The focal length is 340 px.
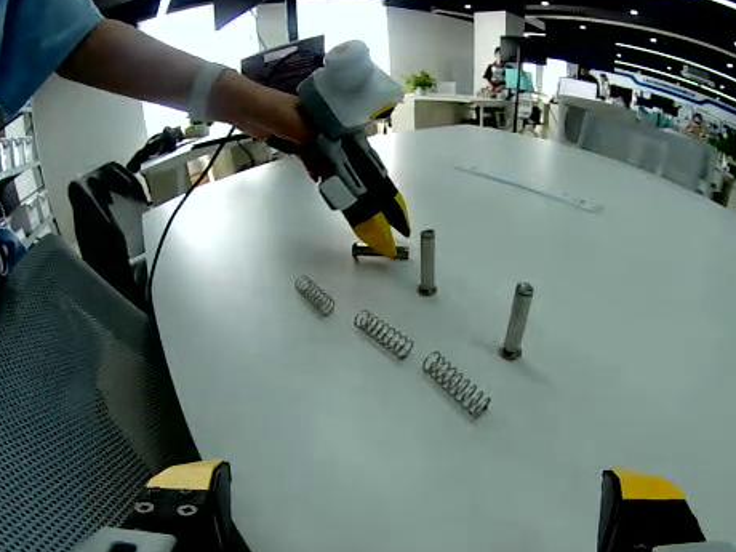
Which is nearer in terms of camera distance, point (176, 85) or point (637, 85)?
point (176, 85)

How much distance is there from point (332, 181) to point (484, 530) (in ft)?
0.92

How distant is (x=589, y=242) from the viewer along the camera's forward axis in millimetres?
358

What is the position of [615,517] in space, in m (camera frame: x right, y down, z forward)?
(0.067, 0.066, 0.057)

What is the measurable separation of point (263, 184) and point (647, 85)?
6.27 metres

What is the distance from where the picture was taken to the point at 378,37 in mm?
3679

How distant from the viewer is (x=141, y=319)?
0.31 m

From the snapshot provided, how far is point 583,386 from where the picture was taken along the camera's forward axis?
0.19 metres

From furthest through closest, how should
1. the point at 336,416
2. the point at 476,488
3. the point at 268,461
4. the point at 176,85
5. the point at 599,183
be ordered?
1. the point at 599,183
2. the point at 176,85
3. the point at 336,416
4. the point at 268,461
5. the point at 476,488

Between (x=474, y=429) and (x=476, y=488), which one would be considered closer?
(x=476, y=488)

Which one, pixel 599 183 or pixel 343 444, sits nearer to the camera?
pixel 343 444

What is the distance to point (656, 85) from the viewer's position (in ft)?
11.08

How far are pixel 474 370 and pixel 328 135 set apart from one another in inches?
8.77

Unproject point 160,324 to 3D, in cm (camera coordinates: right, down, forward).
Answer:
(-21.1, 4.3, 29.5)

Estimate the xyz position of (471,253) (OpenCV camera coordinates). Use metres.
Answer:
(0.109, -0.025, 0.349)

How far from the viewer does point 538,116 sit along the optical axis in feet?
11.90

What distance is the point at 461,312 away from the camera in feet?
0.88

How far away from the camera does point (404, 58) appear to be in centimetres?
395.1

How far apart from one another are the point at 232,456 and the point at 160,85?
300mm

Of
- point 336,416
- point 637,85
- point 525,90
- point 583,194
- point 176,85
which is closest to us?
point 336,416

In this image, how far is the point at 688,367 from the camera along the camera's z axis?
0.18 metres

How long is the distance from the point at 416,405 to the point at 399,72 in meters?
4.80

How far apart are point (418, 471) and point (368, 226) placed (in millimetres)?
220
